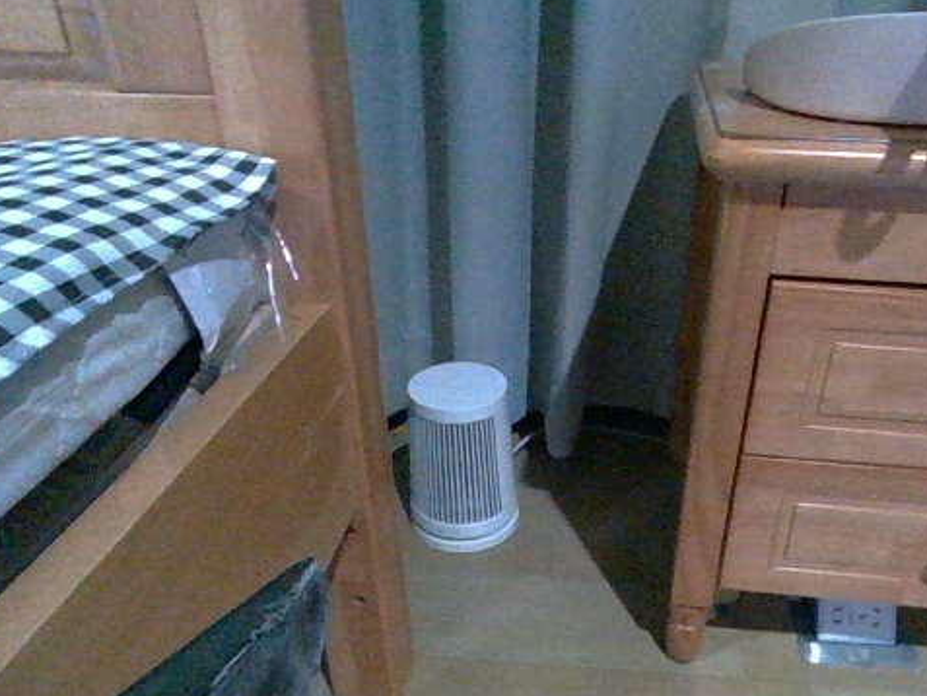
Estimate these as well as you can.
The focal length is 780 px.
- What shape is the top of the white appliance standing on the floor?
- Round
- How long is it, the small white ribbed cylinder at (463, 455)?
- 21.9 cm
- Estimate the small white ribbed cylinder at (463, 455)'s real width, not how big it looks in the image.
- 11.7 cm
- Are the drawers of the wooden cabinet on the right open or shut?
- The cabinet's visible drawers are shut.
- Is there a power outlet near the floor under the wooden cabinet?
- Yes, there is one.
